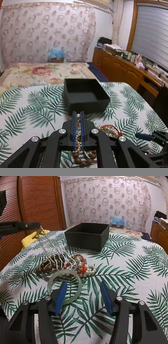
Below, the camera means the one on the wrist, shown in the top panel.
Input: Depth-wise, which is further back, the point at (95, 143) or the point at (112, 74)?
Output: the point at (112, 74)
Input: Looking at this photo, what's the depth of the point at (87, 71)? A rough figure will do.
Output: 1.3 m
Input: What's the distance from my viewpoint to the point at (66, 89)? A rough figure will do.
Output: 0.3 m
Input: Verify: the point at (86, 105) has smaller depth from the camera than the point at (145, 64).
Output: yes
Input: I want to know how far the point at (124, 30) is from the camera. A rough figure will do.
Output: 1.7 m
